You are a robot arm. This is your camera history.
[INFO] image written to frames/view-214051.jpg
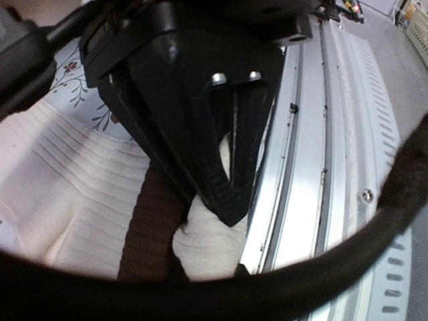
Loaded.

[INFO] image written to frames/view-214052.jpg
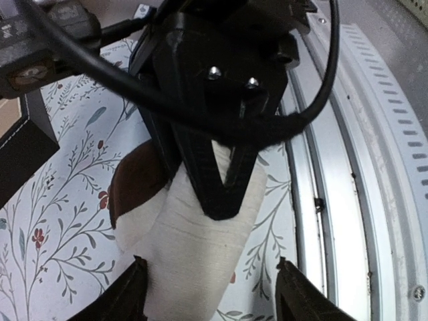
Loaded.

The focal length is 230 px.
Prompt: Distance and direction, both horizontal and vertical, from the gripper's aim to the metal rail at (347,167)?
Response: 3.5 inches right, 0.9 inches up.

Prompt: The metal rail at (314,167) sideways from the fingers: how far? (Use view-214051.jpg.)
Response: 2.7 inches right.

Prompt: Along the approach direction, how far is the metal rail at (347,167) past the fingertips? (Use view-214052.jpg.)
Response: 2.2 inches.

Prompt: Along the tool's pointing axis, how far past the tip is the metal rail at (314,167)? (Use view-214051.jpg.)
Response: 2.5 inches.

